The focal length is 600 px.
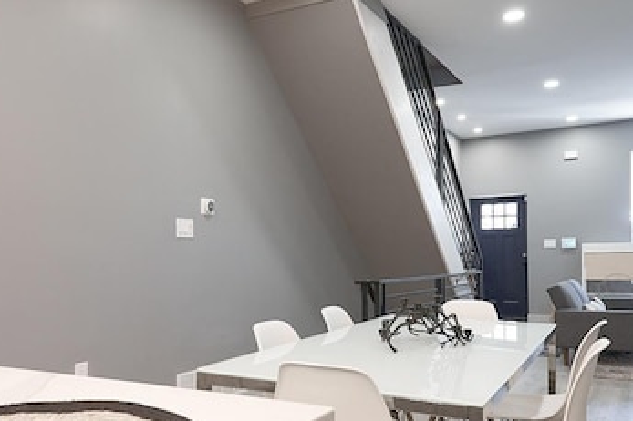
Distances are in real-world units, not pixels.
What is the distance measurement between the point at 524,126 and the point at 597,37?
12.2 feet

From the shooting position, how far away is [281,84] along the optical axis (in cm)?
487

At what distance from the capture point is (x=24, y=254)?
9.05ft

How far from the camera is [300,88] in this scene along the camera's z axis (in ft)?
15.8

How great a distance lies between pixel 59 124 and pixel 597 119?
25.5 ft

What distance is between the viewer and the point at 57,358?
112 inches

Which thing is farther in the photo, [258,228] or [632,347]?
[632,347]

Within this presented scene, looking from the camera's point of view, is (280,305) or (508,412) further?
(280,305)

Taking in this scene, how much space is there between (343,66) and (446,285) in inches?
93.3

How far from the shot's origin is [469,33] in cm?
527

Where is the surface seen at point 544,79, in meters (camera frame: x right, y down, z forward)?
(2.41, -1.37, 6.60)

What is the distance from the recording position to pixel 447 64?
6.07 metres

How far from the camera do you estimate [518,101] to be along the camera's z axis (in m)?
7.51

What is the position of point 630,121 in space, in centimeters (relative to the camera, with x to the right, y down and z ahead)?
(442, -123, 878)

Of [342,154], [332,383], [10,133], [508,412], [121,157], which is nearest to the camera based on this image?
[332,383]

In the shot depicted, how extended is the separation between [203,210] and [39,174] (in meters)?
1.22

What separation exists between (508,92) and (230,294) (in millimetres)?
4490

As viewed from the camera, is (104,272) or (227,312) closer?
(104,272)

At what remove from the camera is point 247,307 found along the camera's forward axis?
14.0 feet

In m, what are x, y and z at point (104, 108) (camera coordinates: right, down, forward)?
(-1.16, -0.55, 3.28)

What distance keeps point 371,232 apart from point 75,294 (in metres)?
3.20

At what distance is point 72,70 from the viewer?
3.10 meters

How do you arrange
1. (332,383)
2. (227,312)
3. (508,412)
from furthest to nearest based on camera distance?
(227,312)
(508,412)
(332,383)
